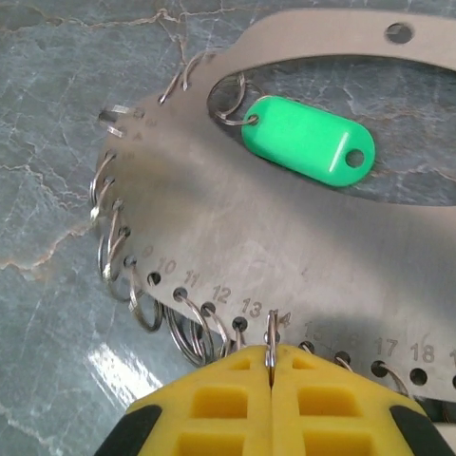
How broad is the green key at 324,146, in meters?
Approx. 0.022 meters

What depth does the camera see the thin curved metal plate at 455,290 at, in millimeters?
Approx. 99 millimeters

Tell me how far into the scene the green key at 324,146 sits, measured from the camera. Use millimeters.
Approx. 122 millimeters

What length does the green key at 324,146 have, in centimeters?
Approx. 4.8 centimeters

